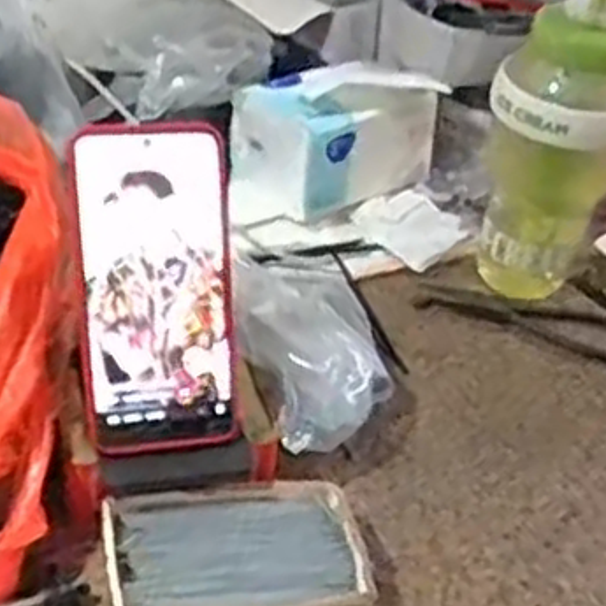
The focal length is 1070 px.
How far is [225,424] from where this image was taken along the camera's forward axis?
0.570 metres

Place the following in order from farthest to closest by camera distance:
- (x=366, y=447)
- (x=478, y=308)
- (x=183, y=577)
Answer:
(x=478, y=308), (x=366, y=447), (x=183, y=577)

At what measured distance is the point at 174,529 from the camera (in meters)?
0.559

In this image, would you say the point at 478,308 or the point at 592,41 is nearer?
the point at 592,41

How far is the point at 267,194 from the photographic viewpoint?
0.866 meters

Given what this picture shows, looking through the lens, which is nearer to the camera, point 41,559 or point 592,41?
point 41,559

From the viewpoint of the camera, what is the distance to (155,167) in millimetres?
546

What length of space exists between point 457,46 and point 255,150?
176mm

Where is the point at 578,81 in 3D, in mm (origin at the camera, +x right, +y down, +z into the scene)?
(186, -149, 727)

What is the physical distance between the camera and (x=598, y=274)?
94.7 centimetres

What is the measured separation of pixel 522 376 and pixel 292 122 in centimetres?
25.3

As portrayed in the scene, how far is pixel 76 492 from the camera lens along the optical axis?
57.3 centimetres

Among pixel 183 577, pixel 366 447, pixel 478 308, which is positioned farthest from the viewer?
pixel 478 308

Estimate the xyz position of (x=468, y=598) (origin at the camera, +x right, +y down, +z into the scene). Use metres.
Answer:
(0.091, 0.163, 0.583)

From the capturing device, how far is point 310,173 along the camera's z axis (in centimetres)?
81.8

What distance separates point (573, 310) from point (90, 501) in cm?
41.9

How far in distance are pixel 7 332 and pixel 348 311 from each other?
25.4 cm

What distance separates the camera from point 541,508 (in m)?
0.645

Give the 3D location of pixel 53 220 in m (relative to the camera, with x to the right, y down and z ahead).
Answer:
(-0.134, -0.044, 0.582)

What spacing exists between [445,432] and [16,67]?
1.248 feet

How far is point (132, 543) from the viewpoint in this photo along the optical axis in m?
0.549

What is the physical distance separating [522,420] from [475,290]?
14.4cm

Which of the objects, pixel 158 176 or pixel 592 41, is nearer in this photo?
pixel 158 176
